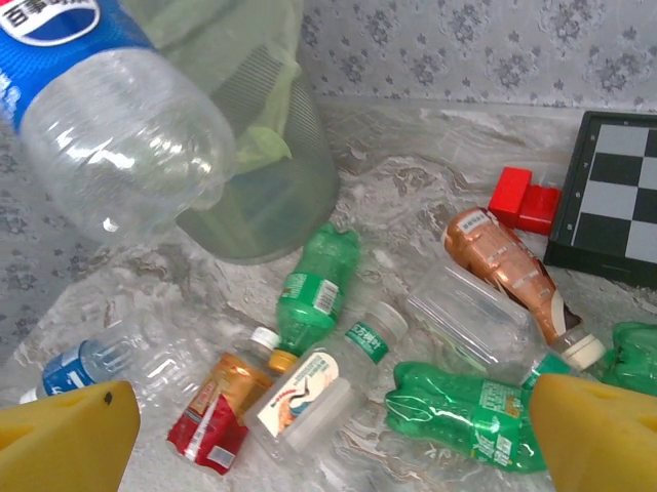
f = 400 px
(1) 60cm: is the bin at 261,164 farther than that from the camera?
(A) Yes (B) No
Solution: B
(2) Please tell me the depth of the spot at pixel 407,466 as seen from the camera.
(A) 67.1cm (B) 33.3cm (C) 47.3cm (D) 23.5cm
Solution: B
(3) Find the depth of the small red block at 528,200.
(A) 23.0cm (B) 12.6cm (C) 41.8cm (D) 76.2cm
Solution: C
